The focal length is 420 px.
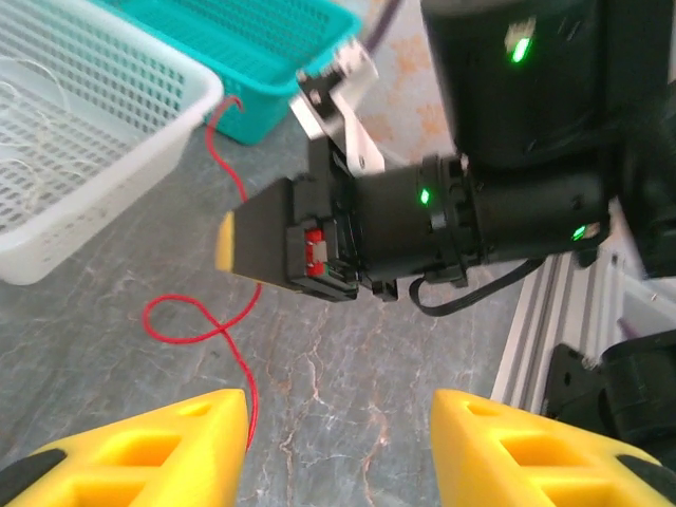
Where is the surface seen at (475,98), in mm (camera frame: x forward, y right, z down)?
(138, 48, -52)

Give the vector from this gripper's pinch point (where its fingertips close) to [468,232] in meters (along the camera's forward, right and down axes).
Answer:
(0.088, 0.058, -0.044)

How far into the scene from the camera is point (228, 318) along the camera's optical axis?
363mm

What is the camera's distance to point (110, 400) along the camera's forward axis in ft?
0.98

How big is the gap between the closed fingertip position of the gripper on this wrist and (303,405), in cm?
26.0

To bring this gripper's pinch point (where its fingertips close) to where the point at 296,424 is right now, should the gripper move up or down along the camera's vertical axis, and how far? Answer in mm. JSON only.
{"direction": "down", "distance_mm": 99}

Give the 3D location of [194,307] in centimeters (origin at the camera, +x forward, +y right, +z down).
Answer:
(35.9, -11.9, 4.6)

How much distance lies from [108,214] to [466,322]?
359 millimetres

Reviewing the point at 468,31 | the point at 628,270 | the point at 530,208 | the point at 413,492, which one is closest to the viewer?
the point at 468,31

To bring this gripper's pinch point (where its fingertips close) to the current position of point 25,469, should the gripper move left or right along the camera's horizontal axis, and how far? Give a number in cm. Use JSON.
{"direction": "left", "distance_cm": 4.6}

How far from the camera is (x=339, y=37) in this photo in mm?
565

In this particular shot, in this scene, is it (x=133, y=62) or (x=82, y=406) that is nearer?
(x=82, y=406)

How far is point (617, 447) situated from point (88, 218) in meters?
0.35

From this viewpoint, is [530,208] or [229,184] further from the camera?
[229,184]

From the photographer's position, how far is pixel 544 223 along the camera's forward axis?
167 millimetres

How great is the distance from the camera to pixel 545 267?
53.0 centimetres

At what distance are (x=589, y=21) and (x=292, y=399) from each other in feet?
1.00

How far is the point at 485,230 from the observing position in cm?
17.6

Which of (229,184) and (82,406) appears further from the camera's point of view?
(229,184)

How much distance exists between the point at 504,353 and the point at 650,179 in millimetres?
325

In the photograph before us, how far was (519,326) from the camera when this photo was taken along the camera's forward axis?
45.8 centimetres

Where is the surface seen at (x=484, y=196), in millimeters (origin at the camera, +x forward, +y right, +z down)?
(174, 64, -24)

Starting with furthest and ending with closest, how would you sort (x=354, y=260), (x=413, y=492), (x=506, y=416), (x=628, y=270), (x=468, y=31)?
1. (x=628, y=270)
2. (x=413, y=492)
3. (x=354, y=260)
4. (x=468, y=31)
5. (x=506, y=416)

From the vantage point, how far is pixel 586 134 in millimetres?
143

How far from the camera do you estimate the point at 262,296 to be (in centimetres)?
38.5

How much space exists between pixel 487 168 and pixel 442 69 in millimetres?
45
